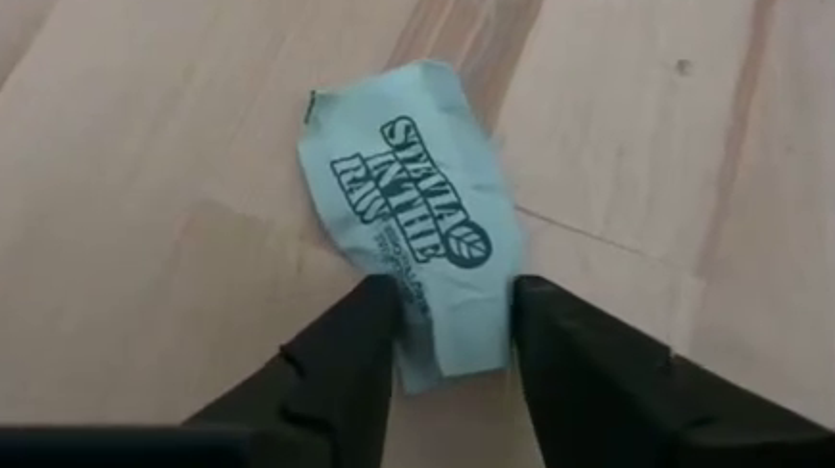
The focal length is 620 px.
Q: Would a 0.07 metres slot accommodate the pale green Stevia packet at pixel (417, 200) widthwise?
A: yep
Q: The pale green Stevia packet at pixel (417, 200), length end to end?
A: 0.056 metres
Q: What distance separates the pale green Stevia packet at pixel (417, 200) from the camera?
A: 0.108 metres
